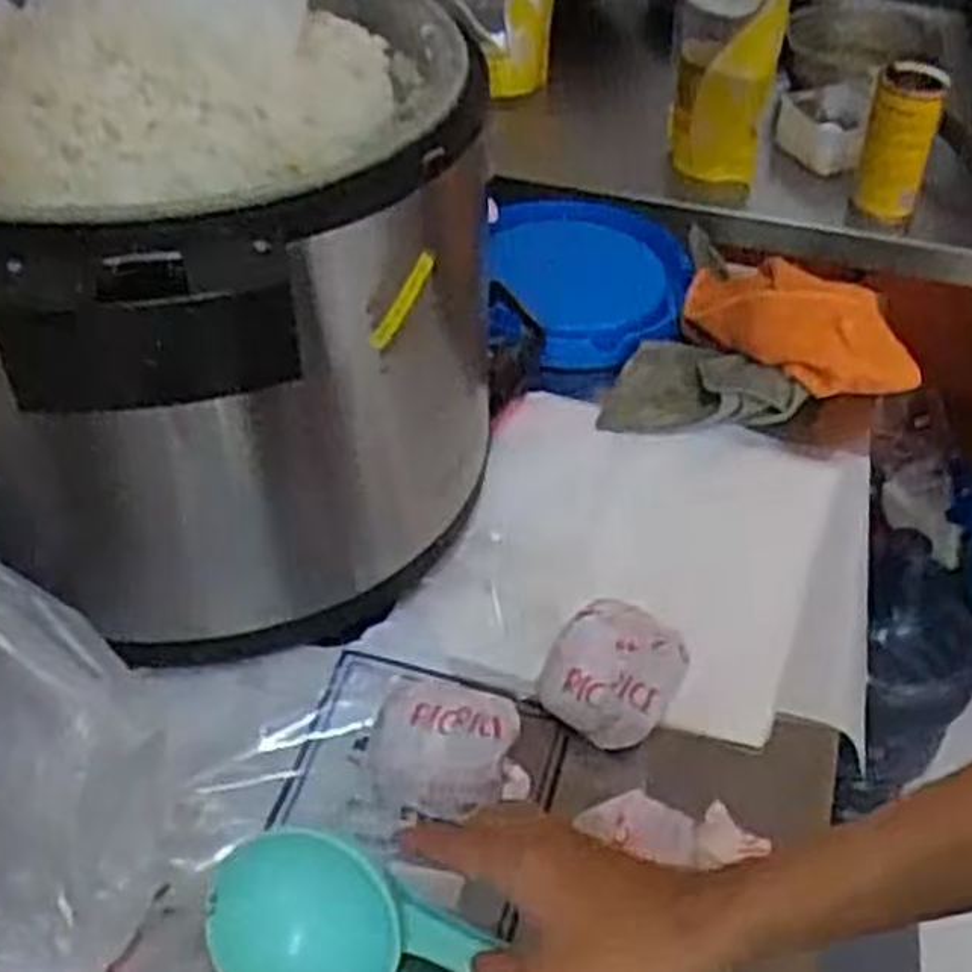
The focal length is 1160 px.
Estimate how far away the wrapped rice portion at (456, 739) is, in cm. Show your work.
Opposite edges: (367, 771), (525, 772)
Actual size ≈ 8.9 cm
Size in pixels = √((525 − 367)² + (772 − 771)²) = 158 px
Distance = focal length × actual size / size in pixels = 1160 × 8.9 / 158 = 65.3 cm
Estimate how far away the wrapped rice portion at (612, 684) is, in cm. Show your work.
Opposite edges: (651, 614), (575, 732)
Actual size ≈ 8.5 cm
Size in pixels = √((651 − 575)² + (732 − 614)²) = 140 px
Distance = focal length × actual size / size in pixels = 1160 × 8.5 / 140 = 70.4 cm
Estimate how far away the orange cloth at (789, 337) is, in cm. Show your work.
Opposite edges: (685, 296), (923, 377)
Actual size ≈ 21.3 cm
Size in pixels = √((923 − 685)² + (377 − 296)²) = 251 px
Distance = focal length × actual size / size in pixels = 1160 × 21.3 / 251 = 98.4 cm
